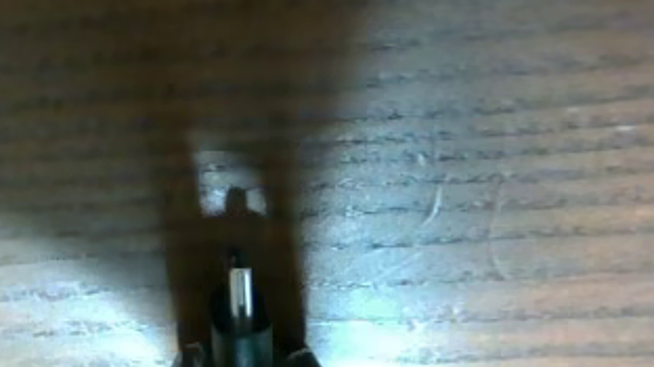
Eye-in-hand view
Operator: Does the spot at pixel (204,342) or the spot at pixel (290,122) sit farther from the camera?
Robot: The spot at pixel (204,342).
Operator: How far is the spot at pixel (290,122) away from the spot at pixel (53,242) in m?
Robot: 0.03 metres.
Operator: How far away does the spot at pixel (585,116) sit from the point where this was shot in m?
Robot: 0.08 metres.
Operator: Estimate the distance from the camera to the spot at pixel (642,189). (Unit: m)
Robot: 0.08 metres.
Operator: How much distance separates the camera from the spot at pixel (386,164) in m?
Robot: 0.08 metres.
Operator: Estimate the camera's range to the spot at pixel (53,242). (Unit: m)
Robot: 0.08 metres.
